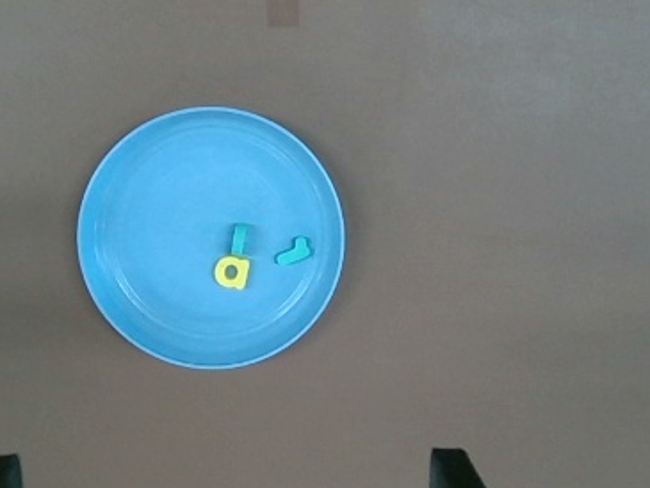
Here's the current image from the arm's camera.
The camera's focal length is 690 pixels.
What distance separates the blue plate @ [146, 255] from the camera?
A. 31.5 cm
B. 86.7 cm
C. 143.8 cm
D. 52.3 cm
D
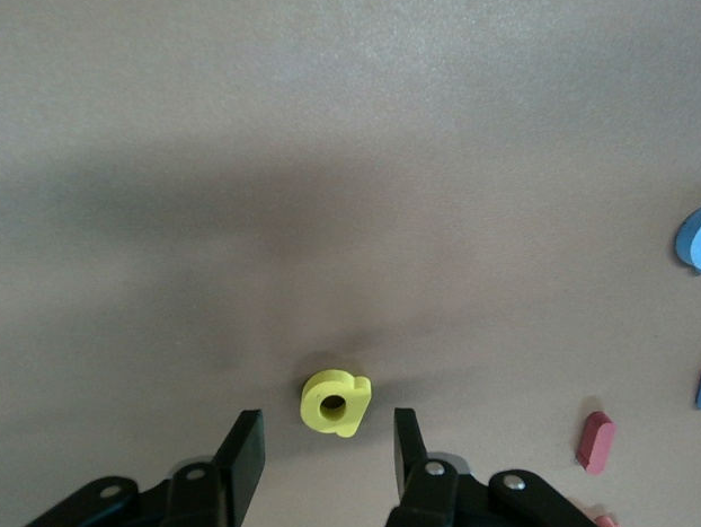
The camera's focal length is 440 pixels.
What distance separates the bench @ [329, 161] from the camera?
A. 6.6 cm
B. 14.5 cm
B
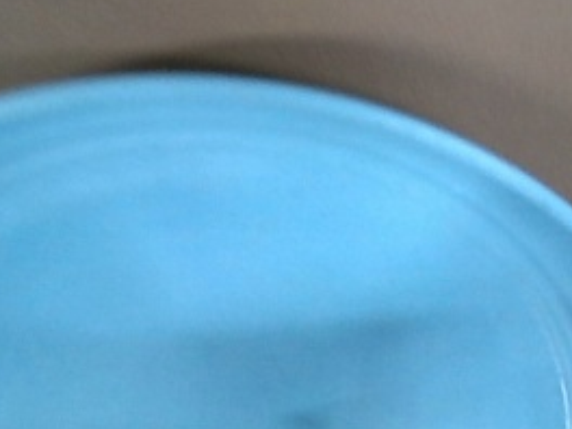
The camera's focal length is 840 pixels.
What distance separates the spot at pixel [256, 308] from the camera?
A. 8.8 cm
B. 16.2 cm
B
